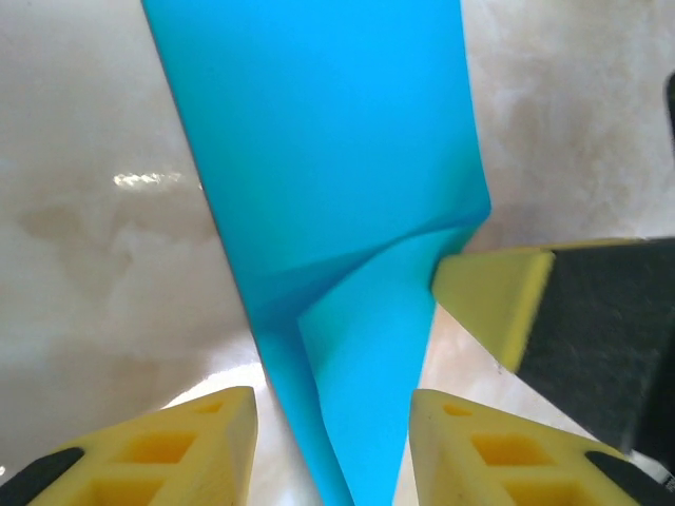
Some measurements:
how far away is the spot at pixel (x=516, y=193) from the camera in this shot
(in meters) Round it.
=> 0.17 meters
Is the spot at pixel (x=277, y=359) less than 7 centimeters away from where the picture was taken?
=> nope
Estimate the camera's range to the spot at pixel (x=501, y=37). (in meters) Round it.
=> 0.15 meters
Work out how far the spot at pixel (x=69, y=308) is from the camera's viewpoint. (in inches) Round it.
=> 3 inches
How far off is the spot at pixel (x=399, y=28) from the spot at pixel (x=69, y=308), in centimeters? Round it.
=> 11 centimeters
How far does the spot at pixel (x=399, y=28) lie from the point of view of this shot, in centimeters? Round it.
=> 12 centimeters
